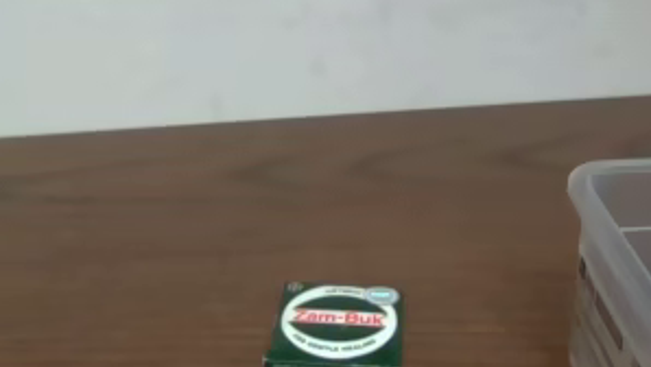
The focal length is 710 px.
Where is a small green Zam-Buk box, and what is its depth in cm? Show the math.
Position in the image: (333, 361)
Edges: (273, 339), (401, 348)
Size in pixels = √((401 - 273)² + (348 - 339)²) = 128 px
Actual size ≈ 5.9 cm
Distance from the camera = focal length · actual size / size in pixels = 710 · 5.9 / 128 = 32.7 cm
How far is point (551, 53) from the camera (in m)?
0.60
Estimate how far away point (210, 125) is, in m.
0.62
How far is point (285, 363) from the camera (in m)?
0.33
